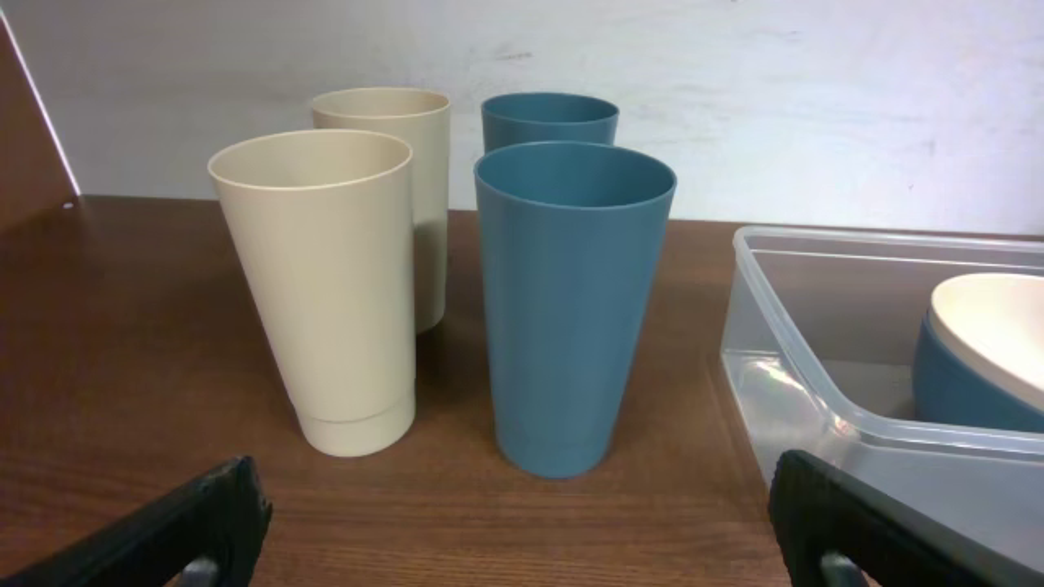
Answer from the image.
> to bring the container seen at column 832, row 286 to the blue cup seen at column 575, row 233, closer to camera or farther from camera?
Closer
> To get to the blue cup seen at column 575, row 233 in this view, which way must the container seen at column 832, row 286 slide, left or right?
Left
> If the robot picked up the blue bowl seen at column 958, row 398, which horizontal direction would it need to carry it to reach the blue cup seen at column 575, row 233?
Left
